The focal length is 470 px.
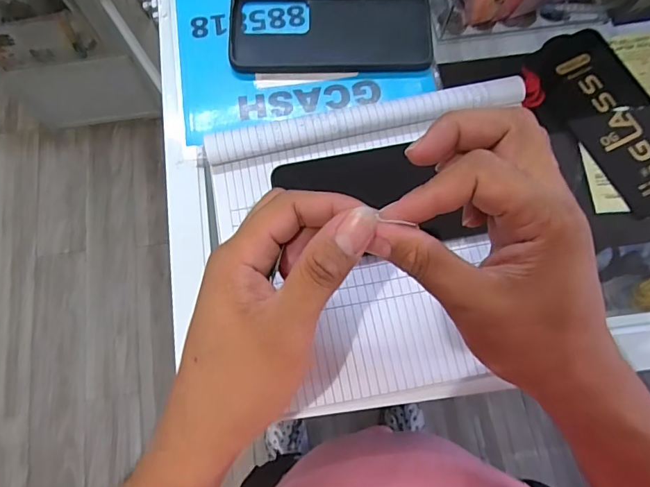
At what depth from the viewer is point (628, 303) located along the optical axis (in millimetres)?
585

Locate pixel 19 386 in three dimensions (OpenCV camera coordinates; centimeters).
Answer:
(-86.4, 40.2, 128.7)

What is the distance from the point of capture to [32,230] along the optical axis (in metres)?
1.409

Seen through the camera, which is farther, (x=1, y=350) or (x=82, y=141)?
(x=82, y=141)

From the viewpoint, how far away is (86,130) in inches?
58.67

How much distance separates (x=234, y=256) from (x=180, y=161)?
17.1 centimetres

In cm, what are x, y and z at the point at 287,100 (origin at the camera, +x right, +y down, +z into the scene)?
(-3.2, -11.9, 38.1)

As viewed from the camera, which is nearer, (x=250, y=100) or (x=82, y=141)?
(x=250, y=100)

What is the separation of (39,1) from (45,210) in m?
0.637

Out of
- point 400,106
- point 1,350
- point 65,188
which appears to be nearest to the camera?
point 400,106

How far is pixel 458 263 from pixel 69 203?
1524mm

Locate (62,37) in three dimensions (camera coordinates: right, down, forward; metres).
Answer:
(-0.672, -0.528, 1.140)

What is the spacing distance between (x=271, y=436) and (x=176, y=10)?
3.594ft

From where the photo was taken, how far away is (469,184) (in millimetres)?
205

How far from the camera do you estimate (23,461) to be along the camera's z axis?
1230 mm

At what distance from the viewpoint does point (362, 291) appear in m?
0.335

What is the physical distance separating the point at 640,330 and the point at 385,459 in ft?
0.667

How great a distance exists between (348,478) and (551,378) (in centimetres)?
16.0

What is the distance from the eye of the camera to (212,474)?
219 millimetres

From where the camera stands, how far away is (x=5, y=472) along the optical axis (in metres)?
1.220

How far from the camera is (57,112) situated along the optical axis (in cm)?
146.8

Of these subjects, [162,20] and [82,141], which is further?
[82,141]

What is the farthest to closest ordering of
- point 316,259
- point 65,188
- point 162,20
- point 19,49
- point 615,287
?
point 65,188, point 19,49, point 615,287, point 162,20, point 316,259
